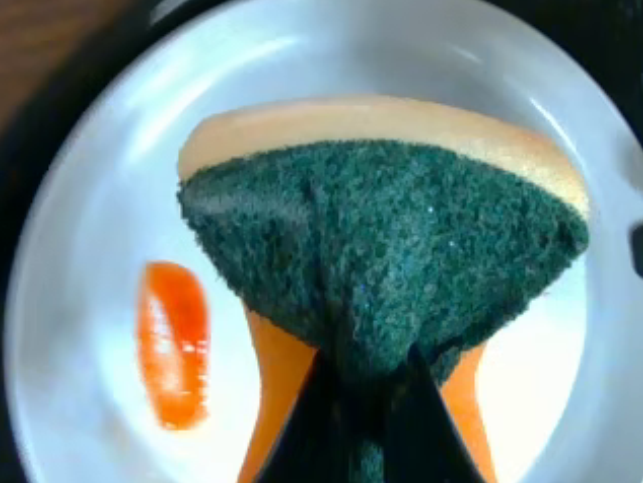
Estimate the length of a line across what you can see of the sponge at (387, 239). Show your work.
True span ≈ 5.9 cm
Edges: (205, 252), (587, 225)
Span in pixels = √((587 − 205)² + (252 − 225)²) = 383 px
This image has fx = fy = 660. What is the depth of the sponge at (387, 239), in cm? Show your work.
Depth = focal length × true span ÷ span in pixels = 660 × 5.9 ÷ 383 = 10.2 cm
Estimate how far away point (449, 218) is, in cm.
9.5
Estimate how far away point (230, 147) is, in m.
0.100
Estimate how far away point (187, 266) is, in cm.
18.9
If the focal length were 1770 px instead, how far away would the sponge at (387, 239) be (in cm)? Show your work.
Depth = focal length × true span ÷ span in pixels = 1770 × 5.9 ÷ 383 = 27.3 cm
